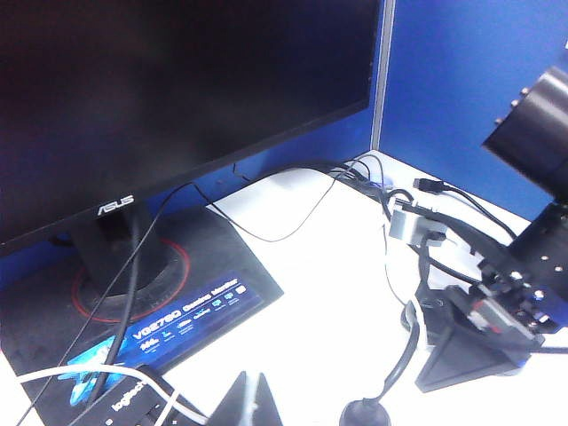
Looking at this photo, what's the depth of point x=318, y=370 in metres? Digits only. -> 0.367
does point x=201, y=88 exceed 0.3 m in distance from the camera -> Yep.
Taking 0.43 m as the threshold, is point x=551, y=226 beyond it from the camera? -> Nope.
Give me the depth of point x=428, y=224. Measure in metres. Digits only. -> 0.304
distance point x=63, y=19 and point x=201, y=88
Measure in metres. Digits only. -> 0.116
Estimate the real-world distance between point x=551, y=226 and point x=240, y=211. Measure in metres. Digits only. -> 0.385
